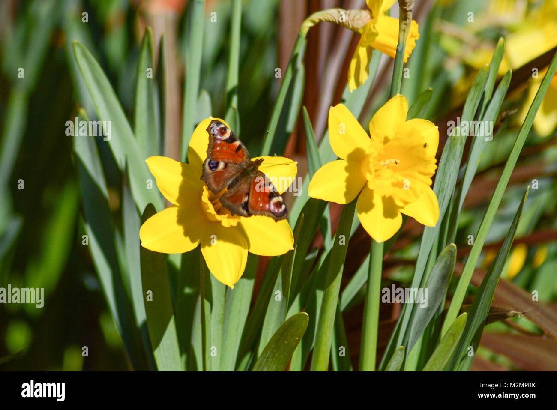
How far would I have to move to get from the peacock butterfly located at [239, 176] to the flower stem located at [332, 290] in a straight line, in m? Answer: 0.071
depth from camera for the second yellow daffodil located at [381, 168]
Use m. Answer: 0.205
Estimate how far from the lens the peacock butterfly is. Use m. Answer: 0.187
